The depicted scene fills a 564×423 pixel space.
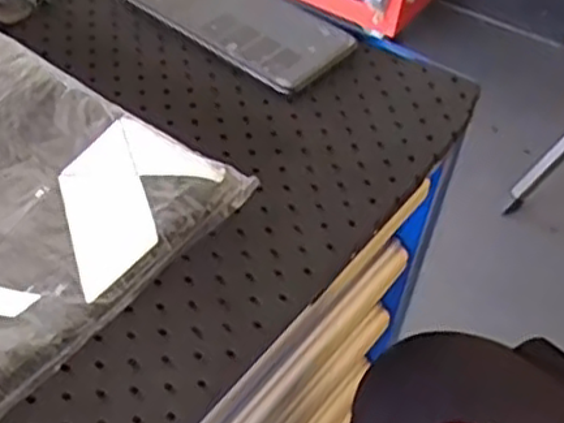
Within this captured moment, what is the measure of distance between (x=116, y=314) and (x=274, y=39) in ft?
0.810

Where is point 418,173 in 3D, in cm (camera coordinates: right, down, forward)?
(8.1, -2.2, 50.7)

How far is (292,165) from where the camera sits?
0.503 meters

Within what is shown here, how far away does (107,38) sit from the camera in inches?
22.62

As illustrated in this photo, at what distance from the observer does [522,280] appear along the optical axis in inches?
72.68

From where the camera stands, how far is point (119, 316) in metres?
0.415

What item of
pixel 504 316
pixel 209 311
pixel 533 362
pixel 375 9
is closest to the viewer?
pixel 209 311

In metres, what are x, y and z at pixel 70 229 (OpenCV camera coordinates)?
(-0.112, 0.010, 0.439)

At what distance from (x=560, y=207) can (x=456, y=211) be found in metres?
0.248

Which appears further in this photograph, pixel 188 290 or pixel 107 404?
pixel 188 290

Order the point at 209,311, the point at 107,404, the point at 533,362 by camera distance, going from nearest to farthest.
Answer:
the point at 107,404
the point at 209,311
the point at 533,362

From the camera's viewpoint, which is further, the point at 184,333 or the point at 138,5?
the point at 138,5

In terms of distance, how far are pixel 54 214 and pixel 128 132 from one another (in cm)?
6.7

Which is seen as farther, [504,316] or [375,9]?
[375,9]

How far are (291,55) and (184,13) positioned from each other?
0.084 m

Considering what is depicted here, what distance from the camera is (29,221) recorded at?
43.9 centimetres

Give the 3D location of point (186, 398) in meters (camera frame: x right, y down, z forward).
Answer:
(-0.045, 0.088, 0.388)

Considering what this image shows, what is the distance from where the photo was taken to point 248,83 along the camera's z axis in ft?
1.798

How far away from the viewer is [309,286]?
44.2 centimetres

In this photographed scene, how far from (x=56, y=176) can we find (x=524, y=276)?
153.8cm

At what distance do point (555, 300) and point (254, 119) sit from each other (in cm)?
148.8

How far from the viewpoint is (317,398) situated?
0.674 m

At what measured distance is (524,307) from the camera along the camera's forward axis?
1.842 metres
